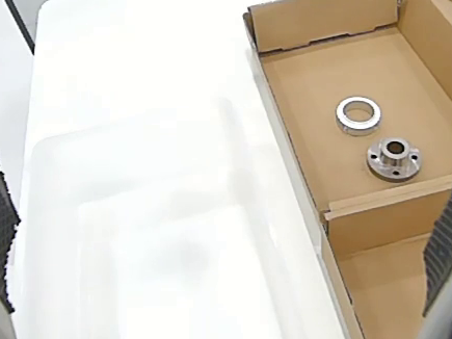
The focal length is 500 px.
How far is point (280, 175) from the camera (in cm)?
53.8
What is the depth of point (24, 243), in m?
0.506
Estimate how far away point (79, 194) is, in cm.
54.4
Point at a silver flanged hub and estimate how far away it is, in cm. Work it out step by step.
Position in the image: (394, 160)
Endpoints: (367, 159), (420, 159)
Size in pixels = 420 − 367 = 53 px
Real size ≈ 5.6 cm
Depth = focal length × real size / size in pixels = 500 × 5.6 / 53 = 52.8 cm
